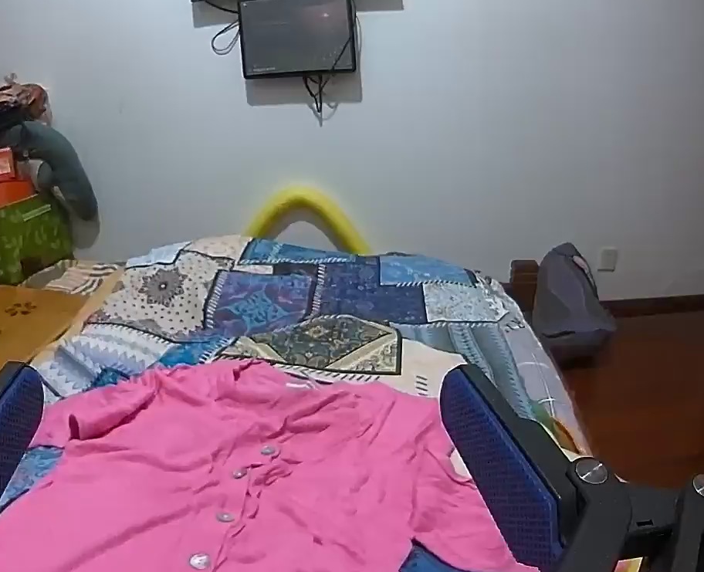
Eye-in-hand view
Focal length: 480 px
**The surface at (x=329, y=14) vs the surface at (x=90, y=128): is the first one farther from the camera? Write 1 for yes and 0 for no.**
0

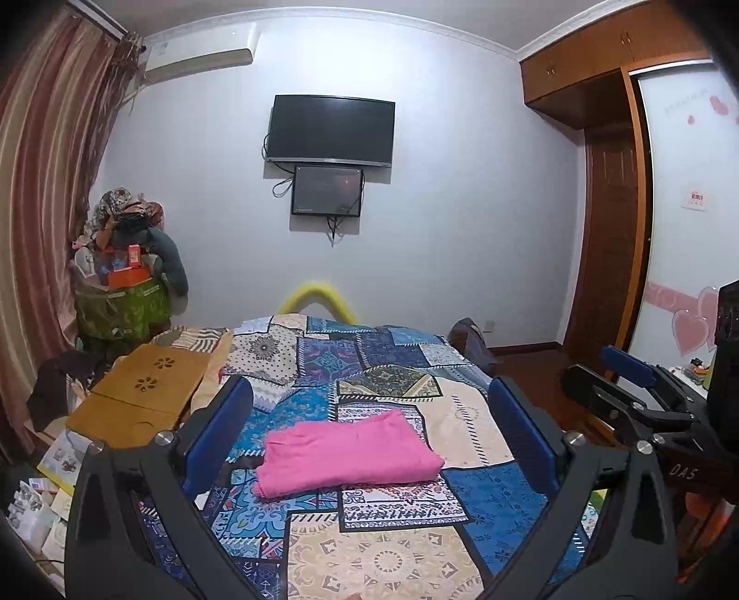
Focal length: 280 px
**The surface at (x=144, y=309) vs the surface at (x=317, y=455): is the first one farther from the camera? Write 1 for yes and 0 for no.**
1

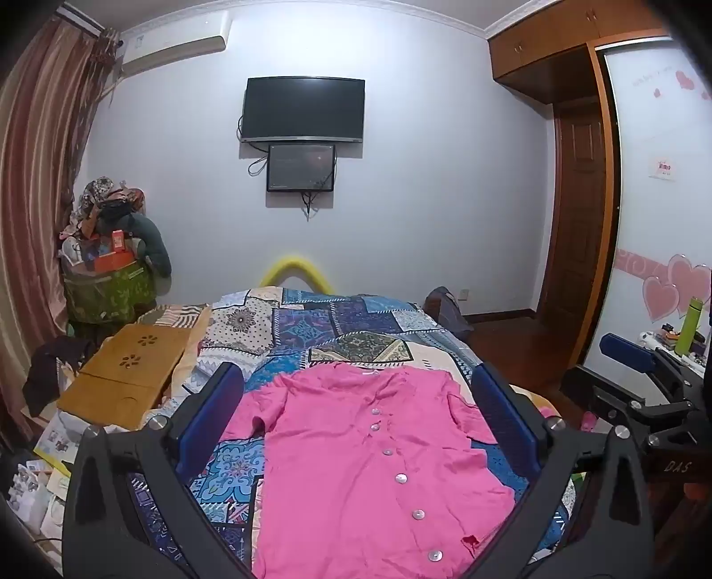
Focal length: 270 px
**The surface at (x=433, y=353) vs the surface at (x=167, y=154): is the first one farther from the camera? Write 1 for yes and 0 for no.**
0

